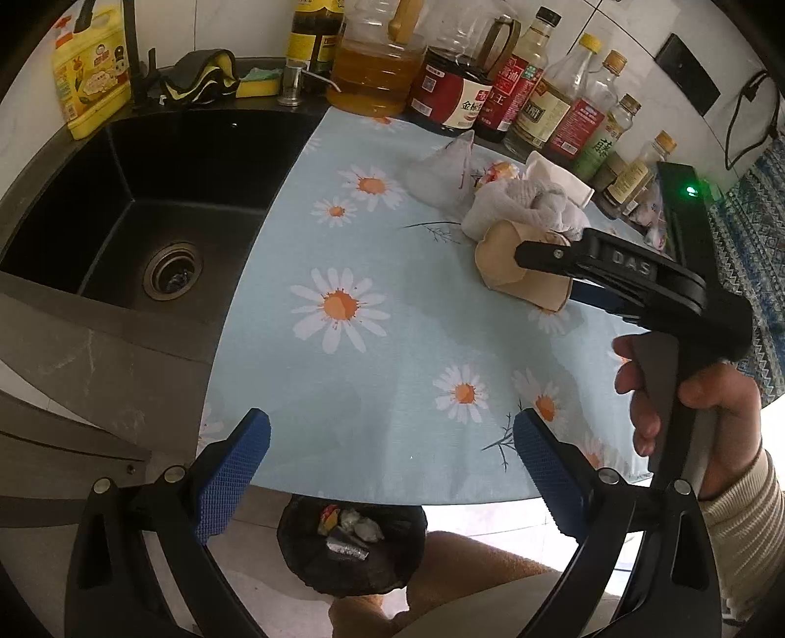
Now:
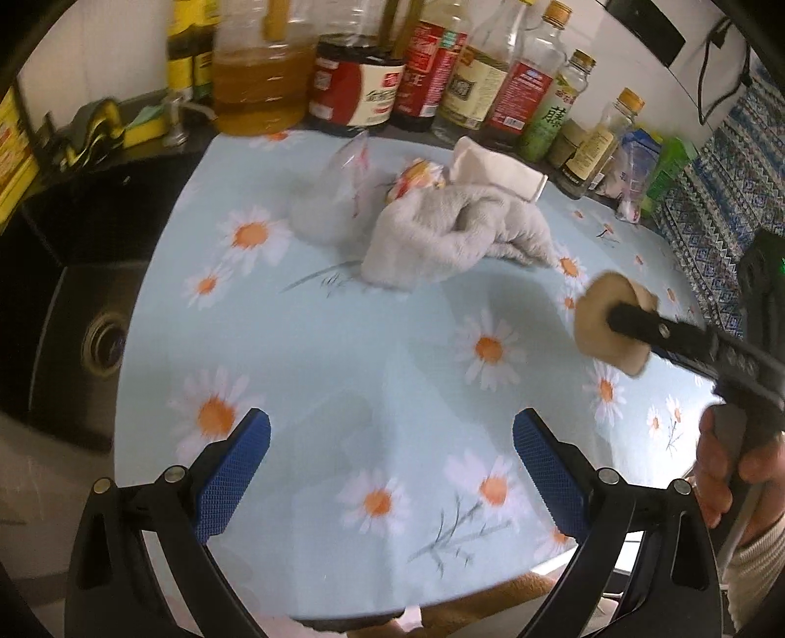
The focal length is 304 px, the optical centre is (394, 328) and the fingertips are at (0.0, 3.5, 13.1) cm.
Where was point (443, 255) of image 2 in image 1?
[525, 220]
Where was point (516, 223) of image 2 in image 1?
[569, 220]
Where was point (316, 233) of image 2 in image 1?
[425, 195]
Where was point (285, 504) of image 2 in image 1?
[392, 382]
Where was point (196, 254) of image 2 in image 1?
[324, 188]
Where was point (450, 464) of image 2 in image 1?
[517, 377]
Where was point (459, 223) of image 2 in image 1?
[534, 205]
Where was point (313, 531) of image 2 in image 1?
[412, 409]
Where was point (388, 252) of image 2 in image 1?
[486, 214]
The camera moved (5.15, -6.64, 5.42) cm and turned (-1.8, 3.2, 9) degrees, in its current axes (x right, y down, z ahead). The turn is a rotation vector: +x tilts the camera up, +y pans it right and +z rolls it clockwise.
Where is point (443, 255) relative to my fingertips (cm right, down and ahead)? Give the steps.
Match in image 1: (525, 220)
Lens distortion: too large to triangulate
Depth ≈ 16.3 cm
Right of the camera = (x − centre x) × depth / focal length = (443 − 394) × 16.3 / 304 = 2.6 cm
Down from the camera = (y − centre y) × depth / focal length = (255 − 328) × 16.3 / 304 = -3.9 cm
From the fingertips = (right, down, depth) − fingertips = (2.6, -3.9, 16.3) − (0.0, 3.5, 13.1) = (2.6, -7.4, 3.2) cm
Between the fingers? no
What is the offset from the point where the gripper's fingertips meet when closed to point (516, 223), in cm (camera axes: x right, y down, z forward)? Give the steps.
Match in image 1: (569, 220)
Lens distortion: too large to triangulate
Depth ≈ 22.0 cm
Right of the camera ≈ 9.9 cm
Down from the camera ≈ -8.4 cm
From the fingertips = (right, down, depth) − fingertips = (9.9, -8.4, 22.0) − (0.0, 3.5, 13.1) = (9.9, -11.9, 8.9) cm
Between the fingers? no
